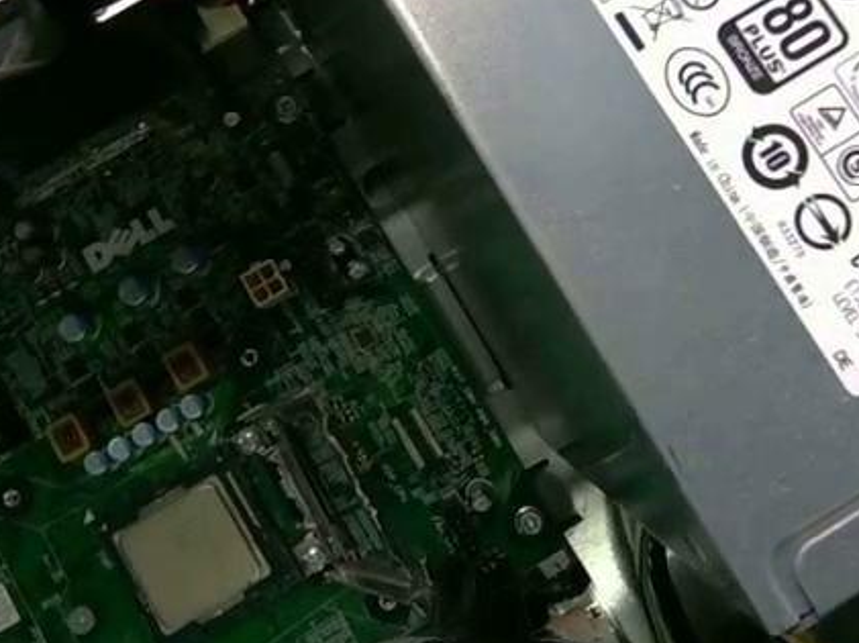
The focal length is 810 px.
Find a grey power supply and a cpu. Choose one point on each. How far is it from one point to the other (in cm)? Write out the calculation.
Grey power supply: at (737, 162), depth ≈ 8.4 cm
Cpu: at (190, 552), depth ≈ 21.1 cm
Gap in the image plane ≈ 12.7 cm
Depth gap = 21.1 − 8.4 = 12.7 cm
Distance = √(gap in the image plane² + depth gap²) = √(12.7² + 12.7²) = 18.0 cm
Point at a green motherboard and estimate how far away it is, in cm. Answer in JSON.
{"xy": [25, 368], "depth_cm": 22.2}
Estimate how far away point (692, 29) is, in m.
0.085
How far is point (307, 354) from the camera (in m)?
0.222
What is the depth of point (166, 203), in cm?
22.6
